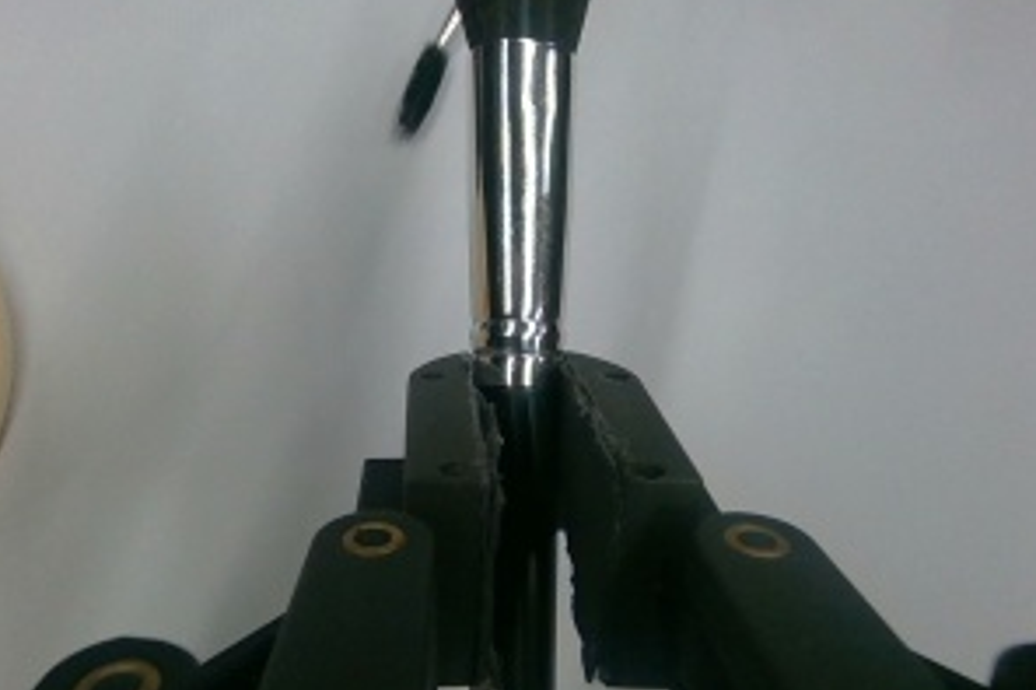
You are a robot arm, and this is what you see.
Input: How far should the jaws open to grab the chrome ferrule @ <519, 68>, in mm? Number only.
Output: 11
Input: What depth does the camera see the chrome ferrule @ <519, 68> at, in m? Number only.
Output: 0.094
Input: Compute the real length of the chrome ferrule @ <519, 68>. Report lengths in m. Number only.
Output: 0.043
